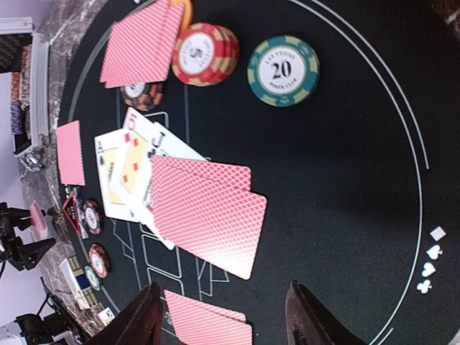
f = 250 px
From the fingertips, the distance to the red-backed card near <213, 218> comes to 0.078m.
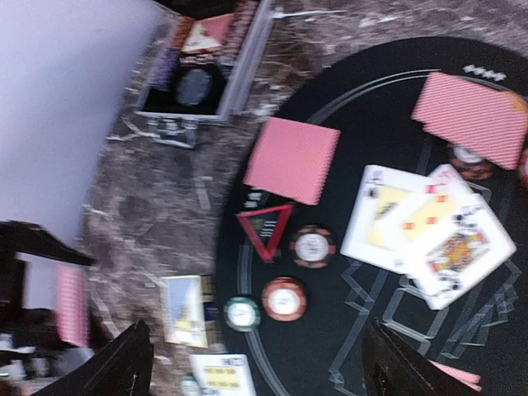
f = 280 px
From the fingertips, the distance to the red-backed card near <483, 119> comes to 0.255m.
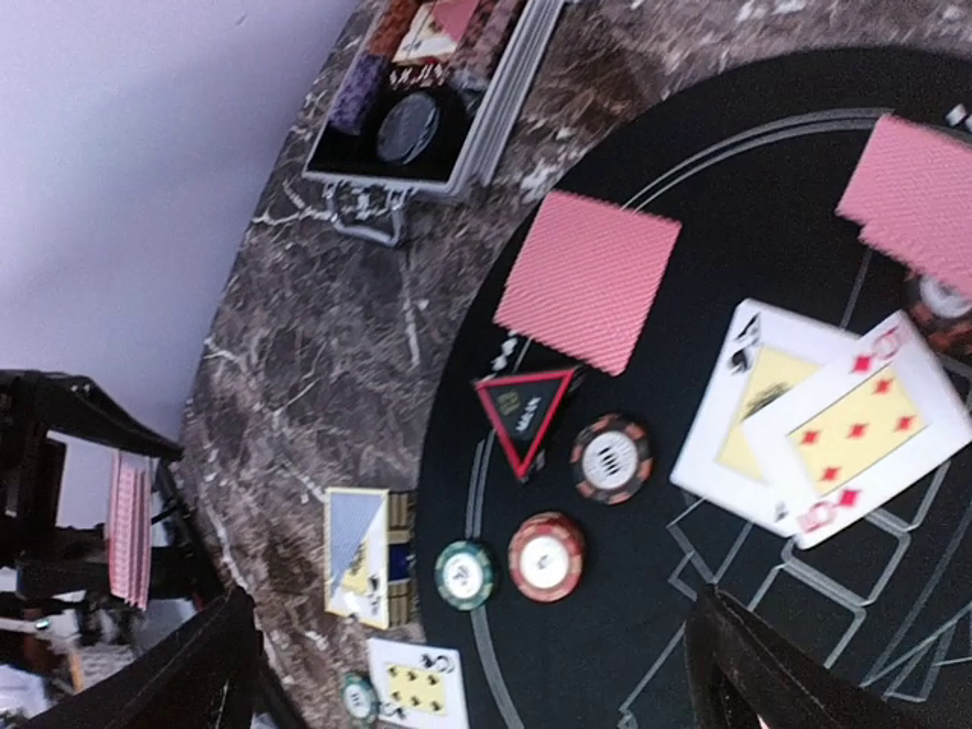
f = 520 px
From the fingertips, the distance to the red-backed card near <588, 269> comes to 0.212m.
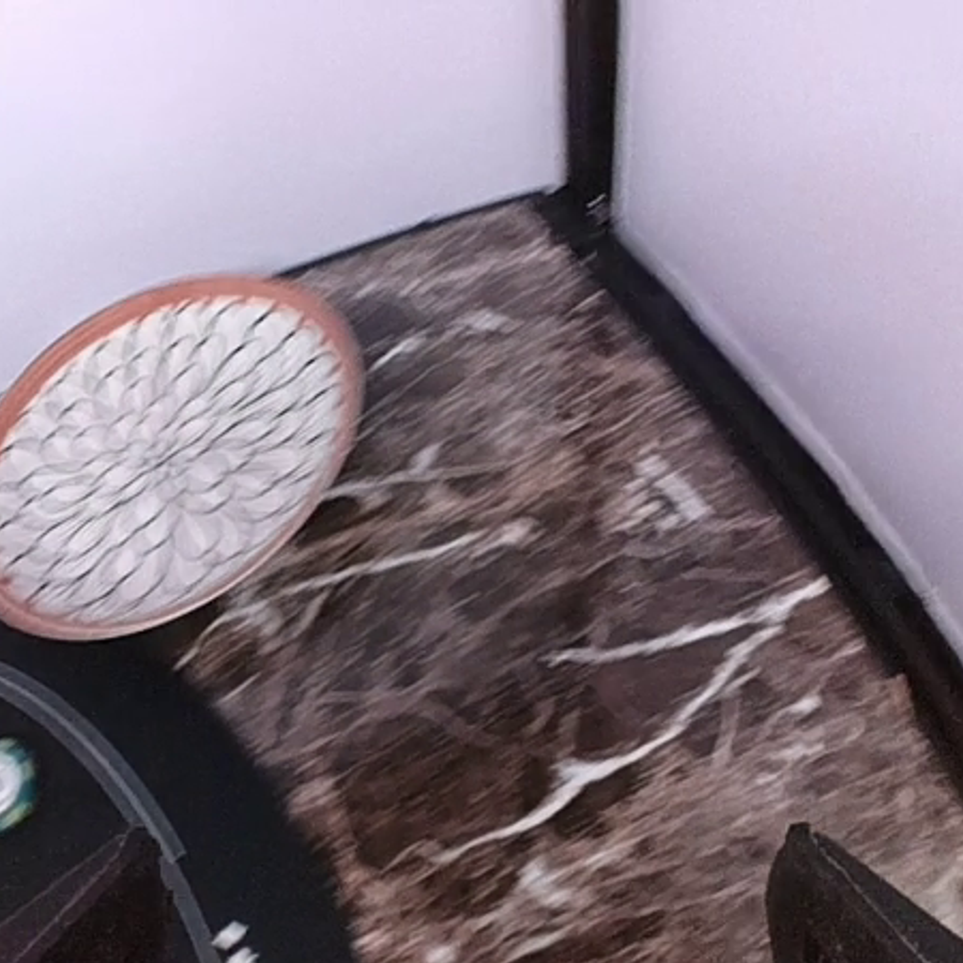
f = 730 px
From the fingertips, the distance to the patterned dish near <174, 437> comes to 0.298m.
